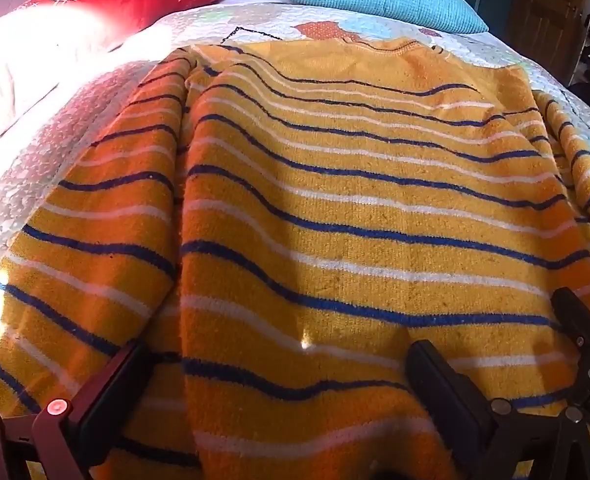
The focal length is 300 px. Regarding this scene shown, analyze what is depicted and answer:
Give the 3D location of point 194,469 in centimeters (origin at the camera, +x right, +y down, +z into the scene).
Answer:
(-3.1, 7.3, 7.1)

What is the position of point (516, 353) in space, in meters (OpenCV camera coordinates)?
(0.094, 0.046, 0.095)

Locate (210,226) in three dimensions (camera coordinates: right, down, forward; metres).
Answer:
(-0.029, -0.005, 0.100)

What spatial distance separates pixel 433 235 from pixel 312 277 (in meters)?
0.06

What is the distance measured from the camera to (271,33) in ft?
1.11

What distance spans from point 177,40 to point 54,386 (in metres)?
0.43

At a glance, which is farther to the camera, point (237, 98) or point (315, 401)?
point (237, 98)

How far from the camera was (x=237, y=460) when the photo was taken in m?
0.07

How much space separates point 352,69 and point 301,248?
202 millimetres

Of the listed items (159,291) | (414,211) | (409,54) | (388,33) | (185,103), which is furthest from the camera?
(388,33)

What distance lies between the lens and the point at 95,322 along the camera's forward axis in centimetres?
9.1

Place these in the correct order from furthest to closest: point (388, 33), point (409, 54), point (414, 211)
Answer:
point (388, 33) > point (409, 54) > point (414, 211)

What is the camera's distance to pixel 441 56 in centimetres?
24.3

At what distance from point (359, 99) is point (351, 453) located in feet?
0.72

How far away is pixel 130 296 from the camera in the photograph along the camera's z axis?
3.92 inches

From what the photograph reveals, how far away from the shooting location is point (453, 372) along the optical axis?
8.0cm

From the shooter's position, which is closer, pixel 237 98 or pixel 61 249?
pixel 61 249

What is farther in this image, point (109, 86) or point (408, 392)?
point (109, 86)

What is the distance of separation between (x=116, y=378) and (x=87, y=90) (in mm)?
339

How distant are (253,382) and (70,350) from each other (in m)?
0.07

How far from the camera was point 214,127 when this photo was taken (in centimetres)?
13.2

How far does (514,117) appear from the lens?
20.9 centimetres

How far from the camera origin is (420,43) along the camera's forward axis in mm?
256
